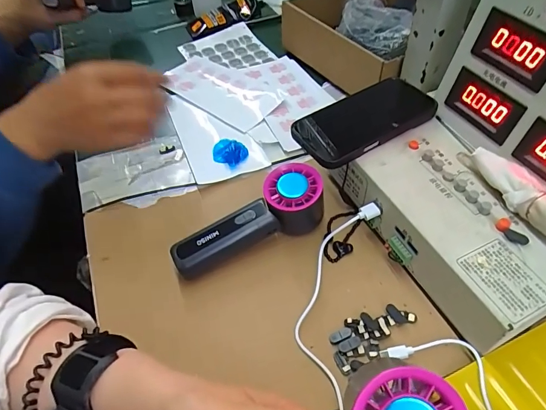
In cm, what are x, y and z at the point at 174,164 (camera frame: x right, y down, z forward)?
(-11.9, -4.9, 47.3)

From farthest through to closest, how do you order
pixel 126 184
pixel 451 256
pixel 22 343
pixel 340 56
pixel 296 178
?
pixel 340 56 > pixel 126 184 > pixel 296 178 > pixel 451 256 > pixel 22 343

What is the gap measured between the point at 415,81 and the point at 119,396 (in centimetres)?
43.0

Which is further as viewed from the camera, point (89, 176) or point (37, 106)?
point (89, 176)

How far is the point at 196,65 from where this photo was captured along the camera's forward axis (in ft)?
2.037

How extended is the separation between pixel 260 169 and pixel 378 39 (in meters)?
0.258

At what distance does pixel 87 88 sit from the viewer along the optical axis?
1.195ft

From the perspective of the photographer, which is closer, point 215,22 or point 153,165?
point 153,165

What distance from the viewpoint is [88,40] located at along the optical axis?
71.2cm

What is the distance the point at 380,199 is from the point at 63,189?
471mm

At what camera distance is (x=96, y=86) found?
36.3cm

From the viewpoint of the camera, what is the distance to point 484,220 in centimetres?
31.7

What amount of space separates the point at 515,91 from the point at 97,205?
1.441ft

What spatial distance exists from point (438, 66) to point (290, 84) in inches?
8.40

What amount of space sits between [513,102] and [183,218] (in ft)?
1.178

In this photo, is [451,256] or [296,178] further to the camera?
[296,178]

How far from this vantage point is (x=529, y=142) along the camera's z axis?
0.323 m

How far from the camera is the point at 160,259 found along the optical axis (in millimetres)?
447

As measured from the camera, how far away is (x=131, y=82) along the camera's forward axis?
0.383 meters

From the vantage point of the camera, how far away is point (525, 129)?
32.4 centimetres

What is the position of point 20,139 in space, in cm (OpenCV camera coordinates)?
(-24.0, -6.3, 38.1)

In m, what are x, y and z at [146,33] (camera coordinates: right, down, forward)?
(-0.229, -0.311, 0.709)

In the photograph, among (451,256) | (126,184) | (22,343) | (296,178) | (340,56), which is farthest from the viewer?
(340,56)
